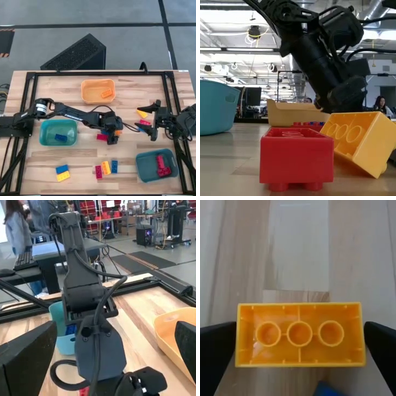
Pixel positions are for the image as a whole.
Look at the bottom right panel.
- the yellow block @ column 299, row 334 measured width: 3.1 cm
- the yellow block @ column 299, row 334 estimated length: 6.2 cm
- camera depth of the yellow block @ column 299, row 334: 8.9 cm
